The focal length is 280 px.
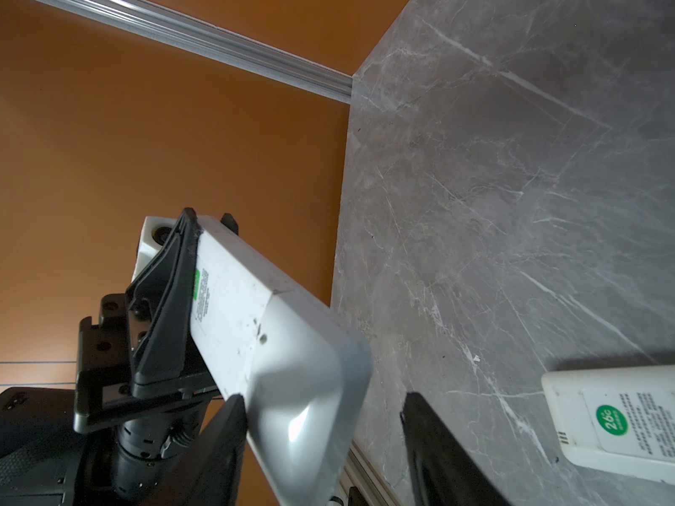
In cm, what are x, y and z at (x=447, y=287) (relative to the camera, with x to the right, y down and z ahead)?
(12.5, 3.6, 33.4)

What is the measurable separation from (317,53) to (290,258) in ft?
1.42

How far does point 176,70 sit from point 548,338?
0.72 metres

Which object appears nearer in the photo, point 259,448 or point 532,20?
point 259,448

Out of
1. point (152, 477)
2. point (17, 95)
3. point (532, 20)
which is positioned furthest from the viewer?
point (17, 95)

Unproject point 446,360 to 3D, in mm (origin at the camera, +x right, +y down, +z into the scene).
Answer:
(120, 112, 326)

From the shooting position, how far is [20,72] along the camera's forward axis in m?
0.46

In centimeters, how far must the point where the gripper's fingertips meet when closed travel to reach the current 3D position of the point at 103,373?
13.0

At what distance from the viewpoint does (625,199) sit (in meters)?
0.20

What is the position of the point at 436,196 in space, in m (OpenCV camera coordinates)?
(0.125, -0.068, 0.368)

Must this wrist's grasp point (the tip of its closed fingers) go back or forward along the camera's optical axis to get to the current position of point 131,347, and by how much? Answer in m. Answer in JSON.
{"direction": "forward", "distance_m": 0.049}

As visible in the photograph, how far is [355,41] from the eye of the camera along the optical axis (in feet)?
1.90

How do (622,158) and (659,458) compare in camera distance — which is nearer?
(659,458)

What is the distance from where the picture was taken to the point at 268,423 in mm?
88

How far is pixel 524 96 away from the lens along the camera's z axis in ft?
0.89

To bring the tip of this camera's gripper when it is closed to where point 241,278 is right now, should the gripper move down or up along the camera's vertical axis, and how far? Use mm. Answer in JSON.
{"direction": "up", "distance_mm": 39}

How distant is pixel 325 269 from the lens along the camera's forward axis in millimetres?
683

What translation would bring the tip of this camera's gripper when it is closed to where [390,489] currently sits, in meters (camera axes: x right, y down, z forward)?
(0.076, 0.248, 0.297)

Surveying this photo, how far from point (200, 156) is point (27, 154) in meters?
0.28

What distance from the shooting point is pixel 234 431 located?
0.267 feet

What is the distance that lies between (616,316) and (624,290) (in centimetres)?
1.7

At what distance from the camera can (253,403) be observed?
95mm

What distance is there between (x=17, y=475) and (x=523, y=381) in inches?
13.93

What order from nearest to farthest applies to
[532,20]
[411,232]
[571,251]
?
[571,251] → [532,20] → [411,232]

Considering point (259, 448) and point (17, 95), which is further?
point (17, 95)

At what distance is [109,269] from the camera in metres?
0.52

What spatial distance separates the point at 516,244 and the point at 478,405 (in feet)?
0.48
